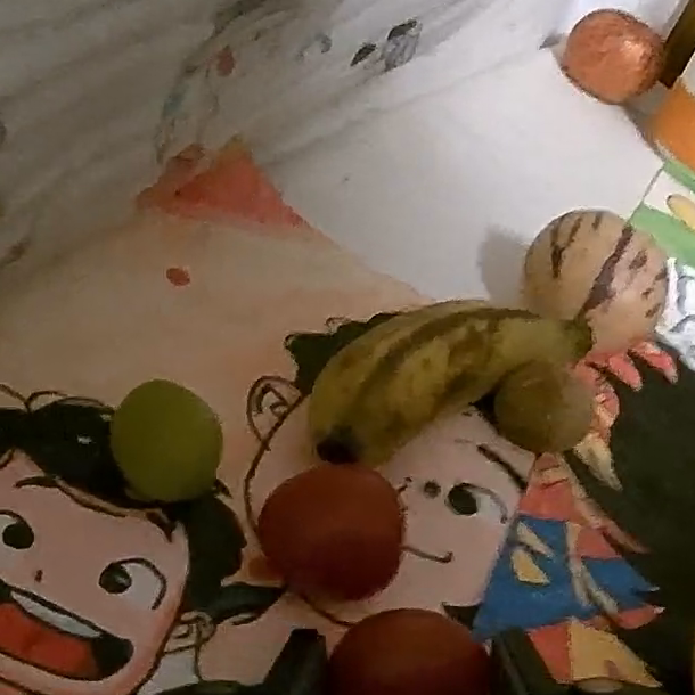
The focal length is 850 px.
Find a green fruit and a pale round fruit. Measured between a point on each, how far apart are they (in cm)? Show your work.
Green fruit: at (168, 436), depth ≈ 18.3 cm
Pale round fruit: at (591, 267), depth ≈ 26.8 cm
Gap across the image ≈ 12.7 cm
Depth gap = 26.8 - 18.3 = 8.5 cm
Straight-line distance = sqrt(gap across the image^2 + depth gap^2) = sqrt(12.7^2 + 8.5^2) = 15.3 cm
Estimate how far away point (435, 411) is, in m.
0.223
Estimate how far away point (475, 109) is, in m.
0.405
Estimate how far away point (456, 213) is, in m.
0.332
